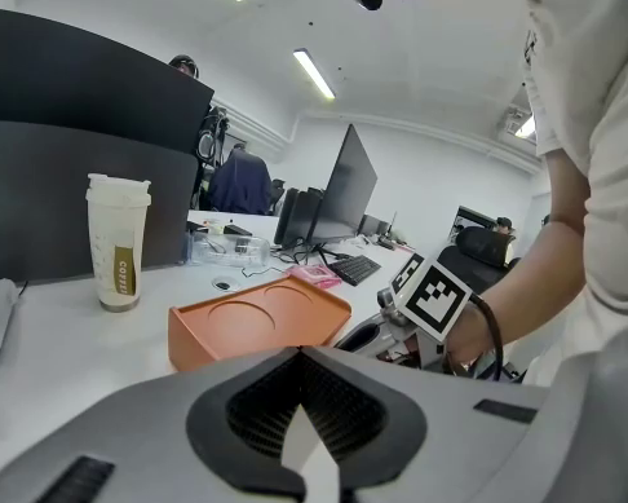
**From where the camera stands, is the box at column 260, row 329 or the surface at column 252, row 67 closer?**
box at column 260, row 329

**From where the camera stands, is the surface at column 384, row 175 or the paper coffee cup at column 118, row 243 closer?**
paper coffee cup at column 118, row 243

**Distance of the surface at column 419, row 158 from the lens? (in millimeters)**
3246

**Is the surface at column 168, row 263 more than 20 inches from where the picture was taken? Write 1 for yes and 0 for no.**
0

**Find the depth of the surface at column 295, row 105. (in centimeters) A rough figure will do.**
377

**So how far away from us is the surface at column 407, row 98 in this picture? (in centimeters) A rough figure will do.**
294

